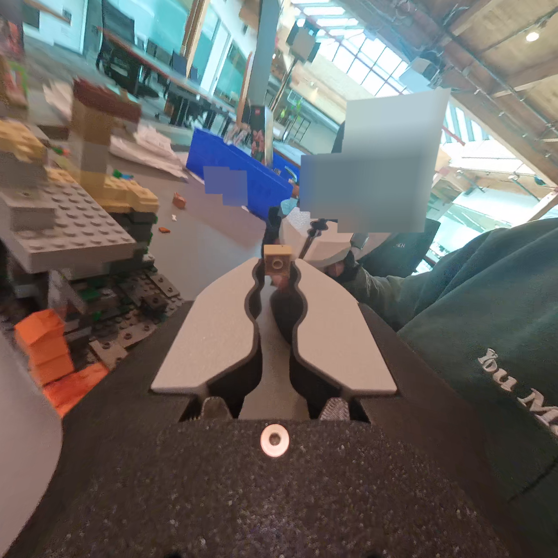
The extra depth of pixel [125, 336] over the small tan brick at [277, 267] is five centimetres.
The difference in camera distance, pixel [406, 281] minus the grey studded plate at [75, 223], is twenty-eight centimetres.
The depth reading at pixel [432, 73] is three hundred forty-one centimetres.
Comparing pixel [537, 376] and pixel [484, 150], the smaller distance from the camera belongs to pixel [537, 376].
